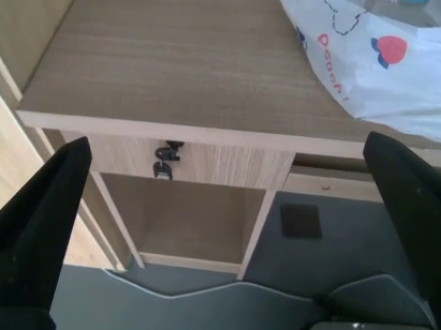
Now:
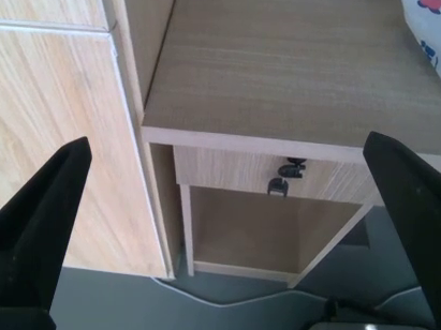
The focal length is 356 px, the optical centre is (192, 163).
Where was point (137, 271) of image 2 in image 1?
[83, 262]
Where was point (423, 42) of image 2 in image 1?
[297, 28]
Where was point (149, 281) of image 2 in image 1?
[102, 273]
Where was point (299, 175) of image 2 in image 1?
[177, 157]
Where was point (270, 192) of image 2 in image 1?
[157, 176]
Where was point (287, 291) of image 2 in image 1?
[235, 283]
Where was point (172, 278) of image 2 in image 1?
[122, 270]
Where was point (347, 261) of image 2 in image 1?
[296, 253]
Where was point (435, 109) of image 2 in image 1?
[302, 92]
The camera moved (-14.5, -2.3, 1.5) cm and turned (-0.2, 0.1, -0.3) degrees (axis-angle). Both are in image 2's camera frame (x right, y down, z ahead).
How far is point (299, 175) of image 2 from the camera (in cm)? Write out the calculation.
Match in image 1: (177, 157)
Lens distortion: small
Without the rotation = (177, 157) rotated by (0.2, -0.1, 0.3) degrees = (176, 156)
Shift in x = 176 − 299 = -123 px
Pixels from centre = 176 − 192 = -16 px
Depth = (focal length × move right − pixels from centre × move ahead) ÷ shift = (356 × (-14.5) − (-16) × 1.5) ÷ (-123) = (-5162 − (-24)) ÷ (-123) = -5138 ÷ (-123) = 41.8 cm
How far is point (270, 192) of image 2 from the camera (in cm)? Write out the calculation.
Match in image 1: (157, 176)
Lens distortion: small
Without the rotation = (157, 176) rotated by (0.2, -0.1, 0.3) degrees = (156, 175)
Shift in x = 156 − 270 = -114 px
Pixels from centre = 156 − 192 = -36 px
Depth = (focal length × move right − pixels from centre × move ahead) ÷ shift = (356 × (-14.5) − (-36) × 1.5) ÷ (-114) = (-5162 − (-54)) ÷ (-114) = -5108 ÷ (-114) = 44.8 cm
